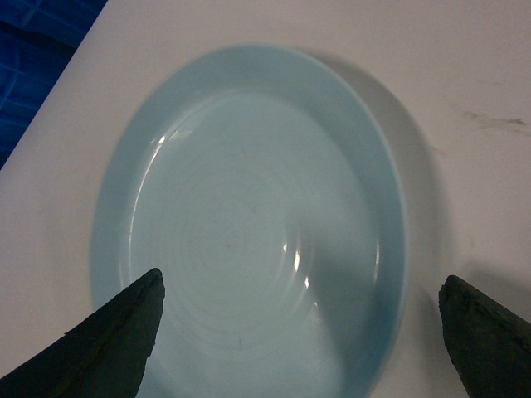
* **forward fingertip travel left to the blue tray seen at column 249, row 224 (centimeters):** 6.0
* **lateral correction for the blue tray seen at column 249, row 224:** left
